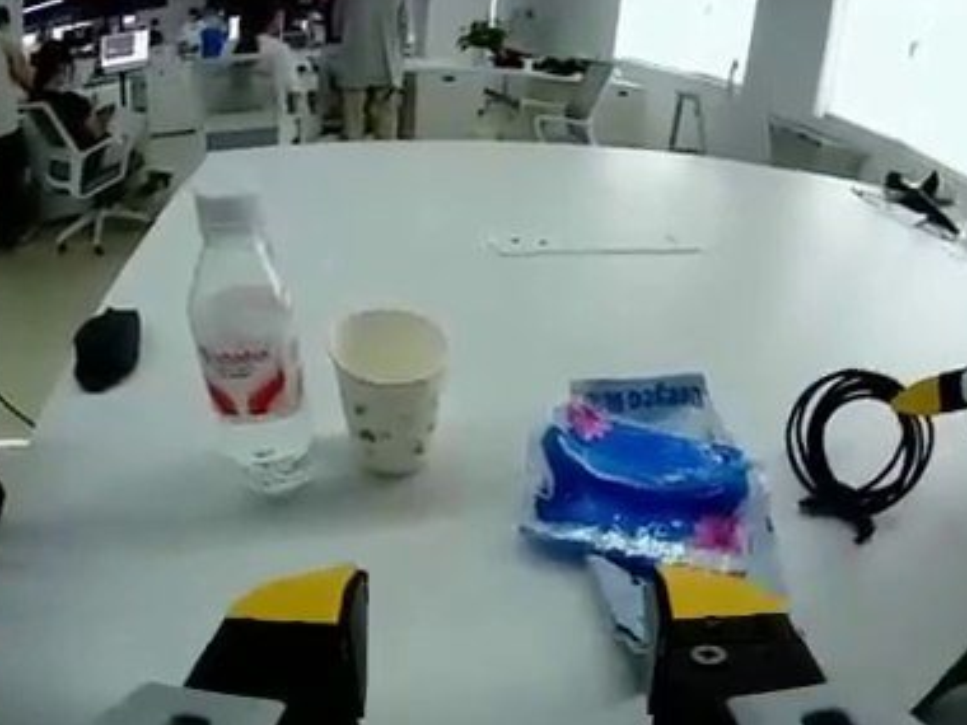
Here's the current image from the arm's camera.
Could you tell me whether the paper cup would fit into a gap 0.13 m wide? Yes
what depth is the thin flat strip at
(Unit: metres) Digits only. 0.669
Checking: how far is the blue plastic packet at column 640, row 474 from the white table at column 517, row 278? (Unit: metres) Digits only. 0.300
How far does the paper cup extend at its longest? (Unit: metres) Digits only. 0.101
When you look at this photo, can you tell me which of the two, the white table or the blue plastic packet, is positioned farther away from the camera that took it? white table
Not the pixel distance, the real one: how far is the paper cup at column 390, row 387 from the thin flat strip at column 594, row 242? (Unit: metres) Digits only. 0.461
